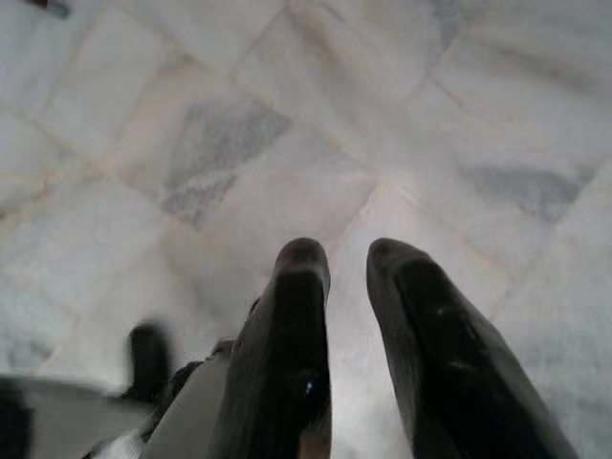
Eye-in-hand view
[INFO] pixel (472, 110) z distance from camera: 66.7 centimetres
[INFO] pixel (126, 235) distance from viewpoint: 67.0 centimetres
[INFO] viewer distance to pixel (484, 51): 67.9 centimetres
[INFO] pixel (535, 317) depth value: 64.0 centimetres
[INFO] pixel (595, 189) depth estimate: 65.6 centimetres
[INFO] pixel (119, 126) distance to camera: 68.7 centimetres
